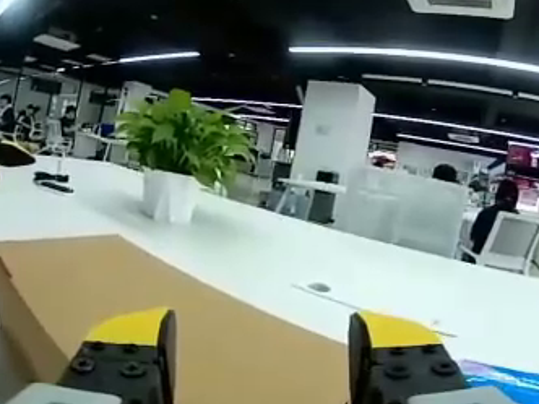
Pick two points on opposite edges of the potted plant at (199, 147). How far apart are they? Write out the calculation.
True size ~ 26.5 cm
Edges: (145, 171), (242, 130)
Size in pixels = sqrt((242 - 145)**2 + (171 - 130)**2) = 105 px
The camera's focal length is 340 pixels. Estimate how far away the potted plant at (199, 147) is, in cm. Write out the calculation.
Depth = focal length * true size / size in pixels = 340 * 26.5 / 105 = 85.8 cm
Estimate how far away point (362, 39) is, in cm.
374.5
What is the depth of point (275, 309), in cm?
44.9
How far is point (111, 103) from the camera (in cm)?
522.7
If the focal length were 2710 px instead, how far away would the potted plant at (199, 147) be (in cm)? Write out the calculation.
Depth = focal length * true size / size in pixels = 2710 * 26.5 / 105 = 684.0 cm
